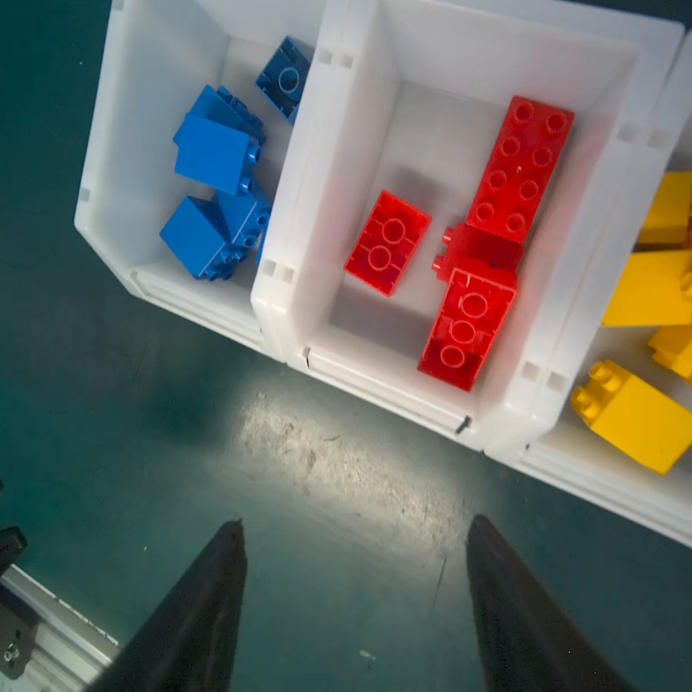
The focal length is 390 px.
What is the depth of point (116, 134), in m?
0.20
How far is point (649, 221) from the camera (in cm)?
18.9
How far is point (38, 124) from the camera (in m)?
0.30
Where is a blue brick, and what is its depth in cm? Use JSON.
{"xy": [281, 80], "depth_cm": 22.7}
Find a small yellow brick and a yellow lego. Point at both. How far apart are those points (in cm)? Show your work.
Small yellow brick: at (646, 304), depth ≈ 18.0 cm
Yellow lego: at (631, 414), depth ≈ 18.7 cm
Gap in the image plane ≈ 4.9 cm
Depth gap = 18.7 - 18.0 = 0.7 cm
Straight-line distance = √(gap in the image plane² + depth gap²) = √(4.9² + 0.7²) = 4.9 cm
